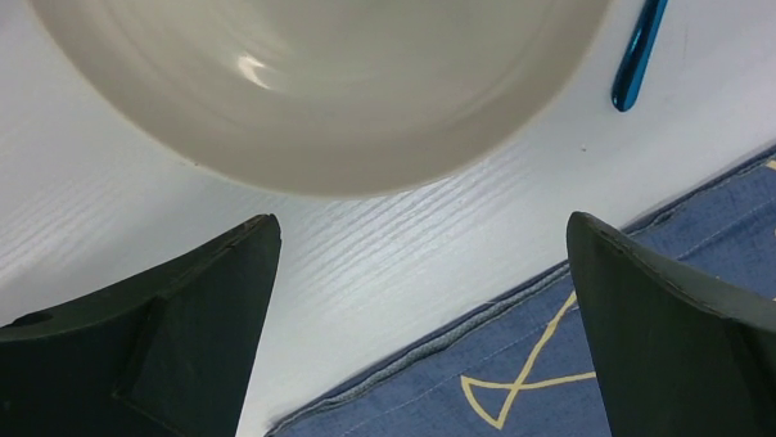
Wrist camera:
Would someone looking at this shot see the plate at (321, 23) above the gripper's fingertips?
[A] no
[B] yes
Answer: B
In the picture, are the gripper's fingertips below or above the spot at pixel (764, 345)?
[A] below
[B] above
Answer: B
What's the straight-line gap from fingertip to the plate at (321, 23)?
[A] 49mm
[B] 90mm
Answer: B
